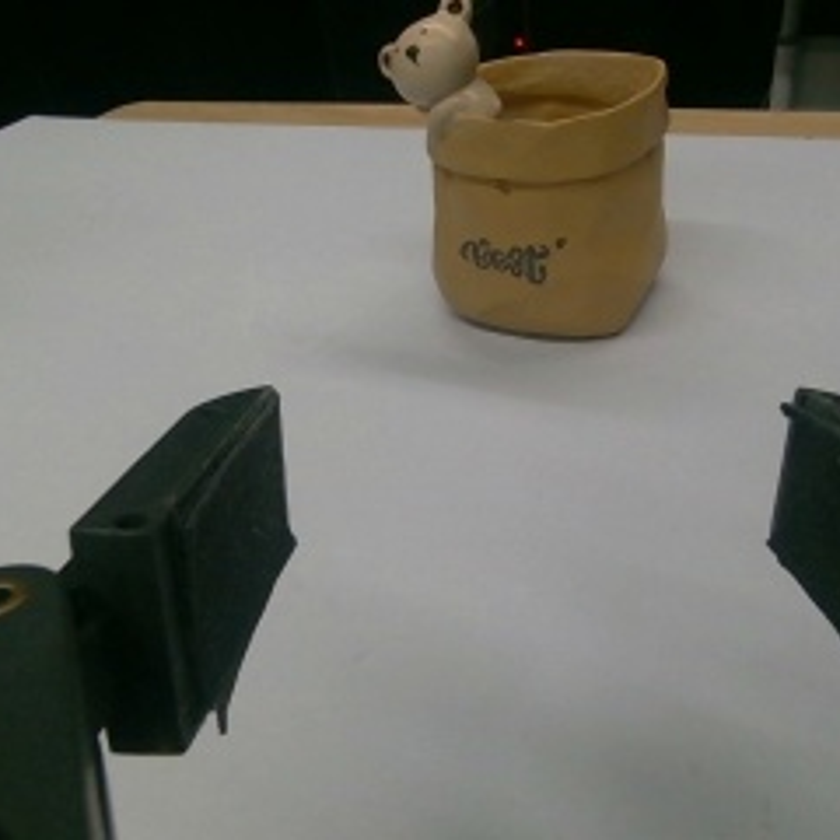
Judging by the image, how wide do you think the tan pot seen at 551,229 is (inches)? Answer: 2.9
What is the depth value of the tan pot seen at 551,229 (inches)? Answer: 9.2
